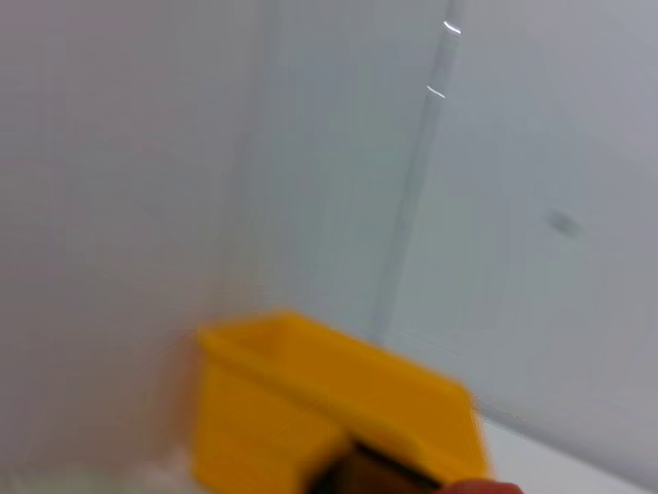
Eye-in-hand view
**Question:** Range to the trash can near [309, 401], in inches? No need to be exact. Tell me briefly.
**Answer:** From the lens, the trash can near [309, 401] is about 18 inches away.

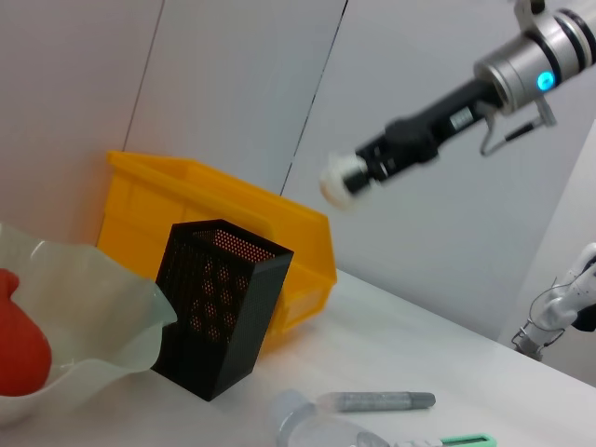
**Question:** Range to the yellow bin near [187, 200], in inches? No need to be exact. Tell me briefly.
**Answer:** From the lens, the yellow bin near [187, 200] is about 20 inches away.

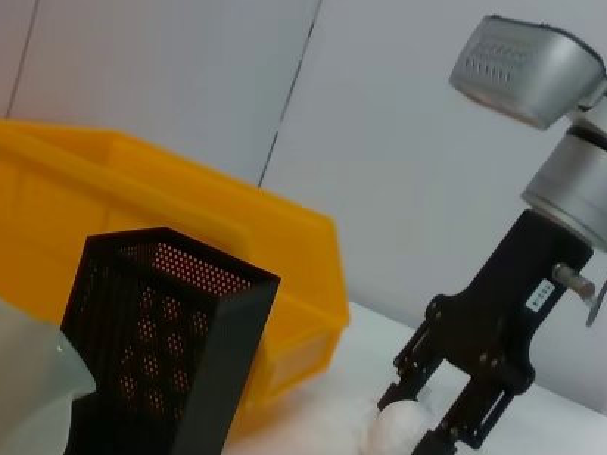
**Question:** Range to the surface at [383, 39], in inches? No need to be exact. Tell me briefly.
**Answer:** From the lens, the surface at [383, 39] is about 35 inches away.

